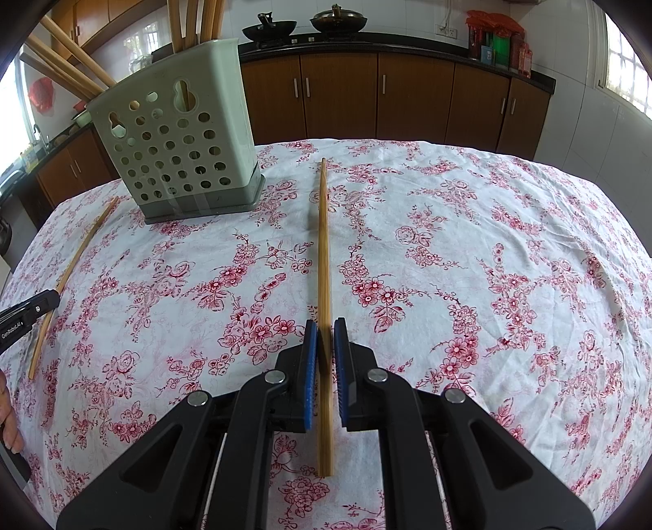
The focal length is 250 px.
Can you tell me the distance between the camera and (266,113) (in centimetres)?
111.7

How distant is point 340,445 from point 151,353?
12.1 cm

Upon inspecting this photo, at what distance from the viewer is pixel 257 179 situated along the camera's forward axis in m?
0.216

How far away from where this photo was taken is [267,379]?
7.6 centimetres

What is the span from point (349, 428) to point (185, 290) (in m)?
0.138

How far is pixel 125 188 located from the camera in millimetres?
274

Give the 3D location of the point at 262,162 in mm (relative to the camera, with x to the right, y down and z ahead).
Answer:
(-71, -115, 260)

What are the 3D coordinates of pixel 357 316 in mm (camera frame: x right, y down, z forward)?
(18, 28, 136)

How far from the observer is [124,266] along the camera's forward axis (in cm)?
17.1

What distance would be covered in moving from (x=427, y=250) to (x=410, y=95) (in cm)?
126.6

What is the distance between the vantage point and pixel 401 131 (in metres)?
1.186

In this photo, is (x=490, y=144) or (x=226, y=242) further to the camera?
(x=490, y=144)

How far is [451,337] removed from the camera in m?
0.123

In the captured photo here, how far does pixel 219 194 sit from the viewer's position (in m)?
0.191

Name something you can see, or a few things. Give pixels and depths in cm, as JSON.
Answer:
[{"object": "holder", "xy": [179, 135], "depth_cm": 14.4}]

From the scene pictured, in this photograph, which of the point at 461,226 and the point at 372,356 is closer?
the point at 372,356

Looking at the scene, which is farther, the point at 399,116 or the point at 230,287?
the point at 399,116

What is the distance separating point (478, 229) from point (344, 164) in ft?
0.482
